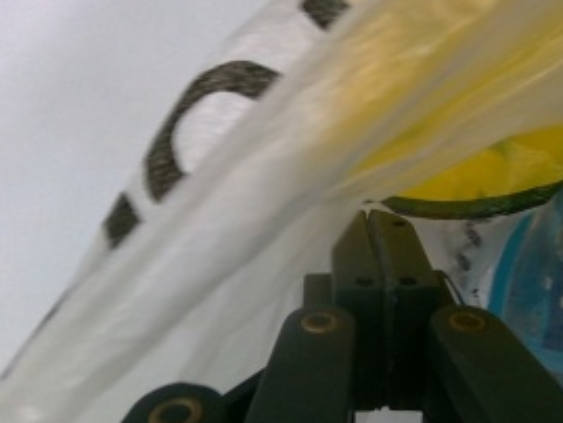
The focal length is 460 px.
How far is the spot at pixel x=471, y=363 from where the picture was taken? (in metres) I'd estimate 0.060 m.
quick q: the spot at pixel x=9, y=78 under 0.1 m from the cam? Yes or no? no
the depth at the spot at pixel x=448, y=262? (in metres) 0.135 m.
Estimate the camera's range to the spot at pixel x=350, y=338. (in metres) That's 0.069 m.
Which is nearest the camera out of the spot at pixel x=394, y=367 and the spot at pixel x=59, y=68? The spot at pixel x=394, y=367, I think.
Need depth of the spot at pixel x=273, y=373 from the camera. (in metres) Roughly 0.062 m from the viewpoint.
